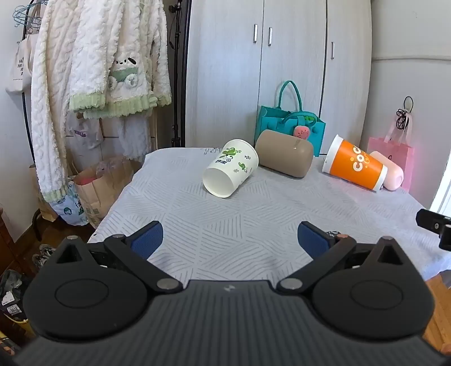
Q: What's the z-distance of the teal felt bag from the camera in centimeters?
A: 81
Q: What's the z-distance of the brown cup at pixel (287, 154) from the camera in centimeters?
A: 38
Q: What's the z-distance of the orange cup at pixel (346, 162) from the camera in centimeters?
A: 38
Q: What's the z-distance of the white paper cup at pixel (237, 160) from the camera in centimeters?
A: 31
Q: What is the longest measurement of the white paper cup at pixel (237, 160) in centimeters?
A: 10
